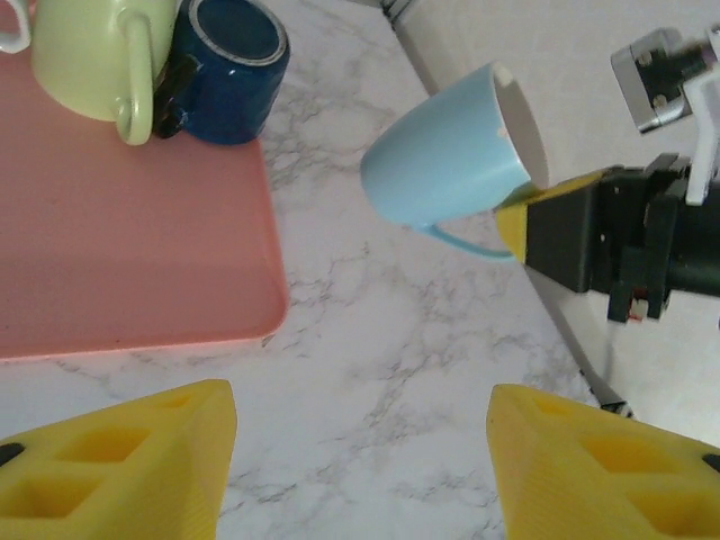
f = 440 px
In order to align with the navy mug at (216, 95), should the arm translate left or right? Left
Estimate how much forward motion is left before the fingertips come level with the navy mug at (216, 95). 0.274 m
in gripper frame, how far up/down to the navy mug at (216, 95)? Up 0.025 m
